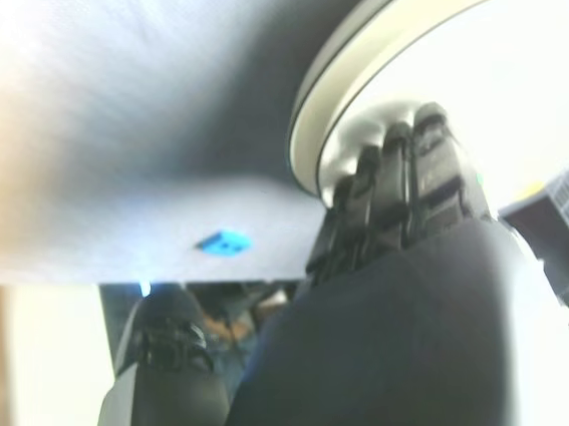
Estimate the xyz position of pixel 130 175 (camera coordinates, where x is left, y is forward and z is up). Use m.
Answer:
(0.078, 0.180, 0.019)

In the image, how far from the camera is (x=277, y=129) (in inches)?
7.22

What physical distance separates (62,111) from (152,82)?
3.5cm

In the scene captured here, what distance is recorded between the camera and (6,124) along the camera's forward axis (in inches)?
5.23

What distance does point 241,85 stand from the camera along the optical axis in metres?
0.149

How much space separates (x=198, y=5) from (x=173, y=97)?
41 mm

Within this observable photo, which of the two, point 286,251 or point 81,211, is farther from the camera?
point 286,251

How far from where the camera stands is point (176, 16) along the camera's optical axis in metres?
0.115

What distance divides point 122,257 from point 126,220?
5.4cm

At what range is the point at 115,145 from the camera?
0.520ft

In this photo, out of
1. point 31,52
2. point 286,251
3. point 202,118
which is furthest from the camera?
point 286,251

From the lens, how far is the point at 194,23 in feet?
0.391

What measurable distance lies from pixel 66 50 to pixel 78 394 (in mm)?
431

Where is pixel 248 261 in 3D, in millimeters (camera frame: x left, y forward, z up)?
(38, 358, -52)

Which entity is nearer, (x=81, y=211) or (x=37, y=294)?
(x=81, y=211)

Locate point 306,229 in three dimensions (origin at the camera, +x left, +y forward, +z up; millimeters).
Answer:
(-23, 337, -17)

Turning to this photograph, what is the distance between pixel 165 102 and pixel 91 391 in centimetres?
41.5

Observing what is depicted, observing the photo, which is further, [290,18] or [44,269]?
[44,269]

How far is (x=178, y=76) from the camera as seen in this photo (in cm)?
13.6

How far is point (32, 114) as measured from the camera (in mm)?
132

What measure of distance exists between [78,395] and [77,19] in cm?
44.3

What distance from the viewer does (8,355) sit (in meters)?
0.408

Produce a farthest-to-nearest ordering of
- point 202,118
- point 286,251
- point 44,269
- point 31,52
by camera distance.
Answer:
point 286,251 > point 44,269 > point 202,118 > point 31,52
